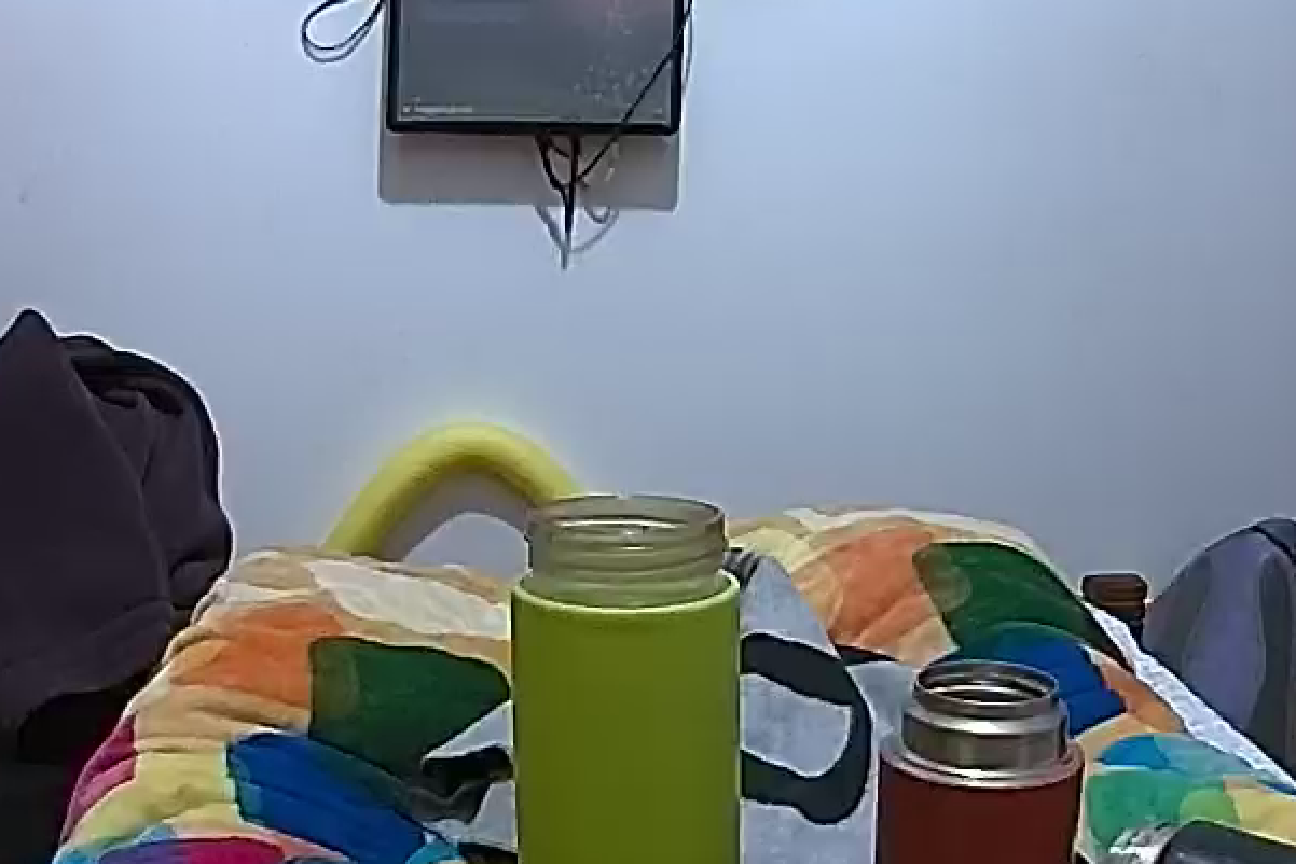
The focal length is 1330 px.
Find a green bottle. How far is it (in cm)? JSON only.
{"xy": [630, 720], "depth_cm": 33.3}
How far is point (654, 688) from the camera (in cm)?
33.2
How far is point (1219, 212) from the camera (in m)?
1.983
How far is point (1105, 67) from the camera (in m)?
1.891
